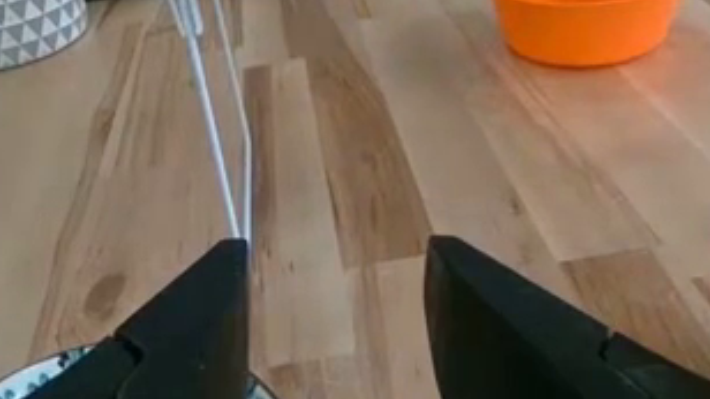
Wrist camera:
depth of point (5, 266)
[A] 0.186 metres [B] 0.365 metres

B

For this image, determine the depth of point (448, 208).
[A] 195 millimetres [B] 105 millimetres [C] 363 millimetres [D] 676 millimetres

C

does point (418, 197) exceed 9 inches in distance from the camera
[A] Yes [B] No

A

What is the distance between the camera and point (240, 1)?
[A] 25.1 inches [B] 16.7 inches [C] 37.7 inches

A

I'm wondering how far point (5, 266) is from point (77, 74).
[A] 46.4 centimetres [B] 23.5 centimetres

B

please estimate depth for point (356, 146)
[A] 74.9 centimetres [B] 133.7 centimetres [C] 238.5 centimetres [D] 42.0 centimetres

D

